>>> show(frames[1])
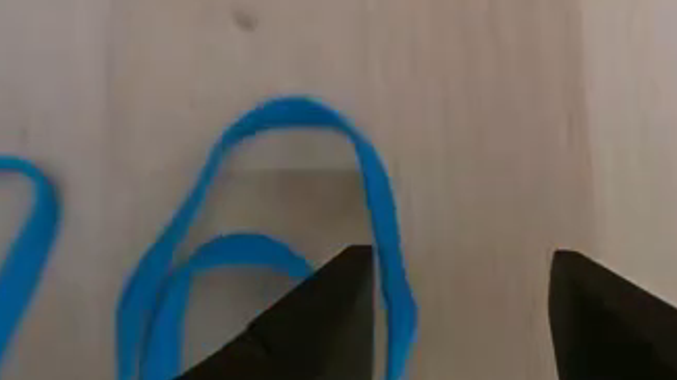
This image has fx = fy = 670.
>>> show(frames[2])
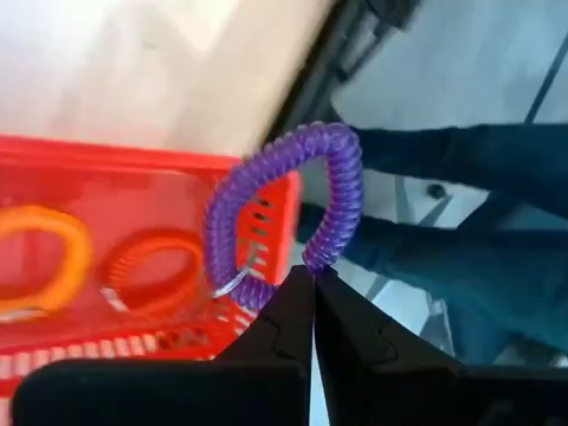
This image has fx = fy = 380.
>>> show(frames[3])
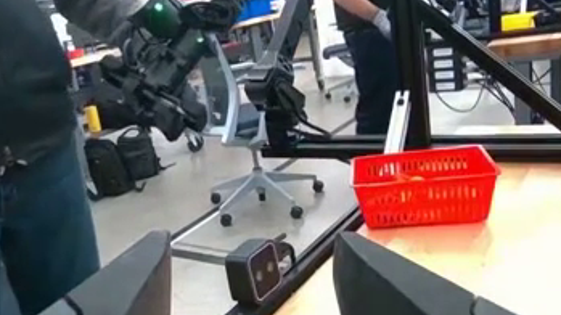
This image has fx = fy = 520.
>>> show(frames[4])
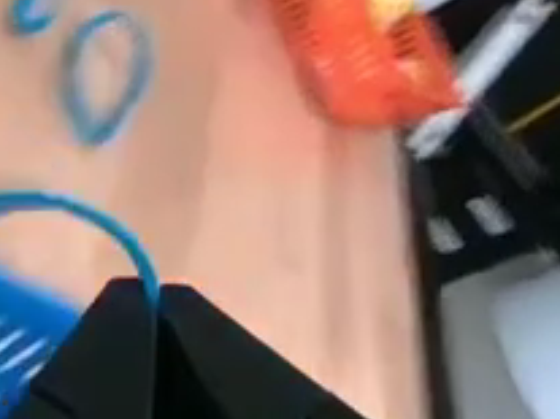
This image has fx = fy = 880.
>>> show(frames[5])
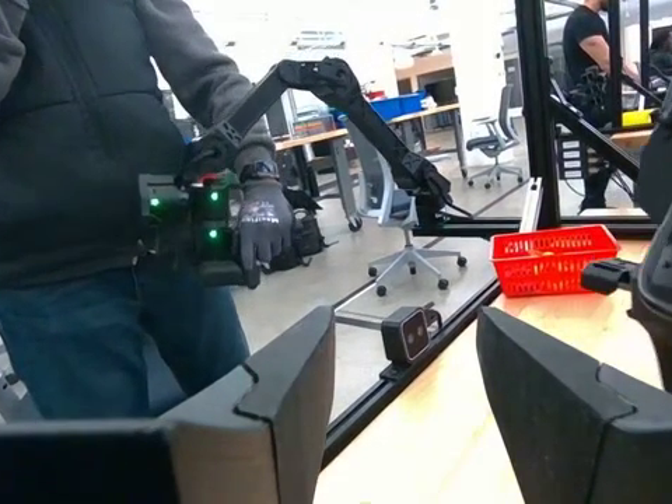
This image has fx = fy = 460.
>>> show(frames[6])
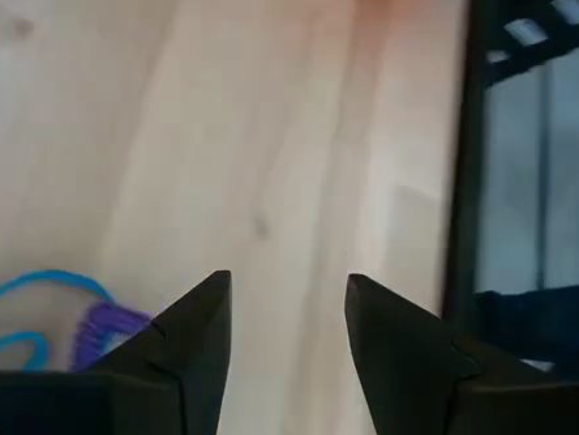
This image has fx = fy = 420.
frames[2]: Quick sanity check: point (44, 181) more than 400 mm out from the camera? No.
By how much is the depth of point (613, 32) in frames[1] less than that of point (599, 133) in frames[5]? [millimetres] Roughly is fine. 543
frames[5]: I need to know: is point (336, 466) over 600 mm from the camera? No.
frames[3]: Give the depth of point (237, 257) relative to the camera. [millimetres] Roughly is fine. 453
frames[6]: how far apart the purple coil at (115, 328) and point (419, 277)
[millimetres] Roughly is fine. 168
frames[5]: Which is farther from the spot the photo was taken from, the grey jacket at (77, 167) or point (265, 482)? grey jacket at (77, 167)
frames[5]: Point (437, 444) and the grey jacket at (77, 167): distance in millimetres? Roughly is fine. 504
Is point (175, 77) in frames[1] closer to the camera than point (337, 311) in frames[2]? No.
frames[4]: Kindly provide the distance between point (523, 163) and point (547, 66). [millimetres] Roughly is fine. 89
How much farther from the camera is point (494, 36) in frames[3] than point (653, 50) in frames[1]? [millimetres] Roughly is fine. 1918
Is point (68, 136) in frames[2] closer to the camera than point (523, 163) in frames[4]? Yes.
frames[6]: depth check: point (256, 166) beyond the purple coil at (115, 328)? Yes.
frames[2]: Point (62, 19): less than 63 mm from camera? No.
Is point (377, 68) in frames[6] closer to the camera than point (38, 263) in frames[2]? No.
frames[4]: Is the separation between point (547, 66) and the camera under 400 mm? No.
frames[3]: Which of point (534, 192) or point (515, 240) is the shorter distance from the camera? point (515, 240)
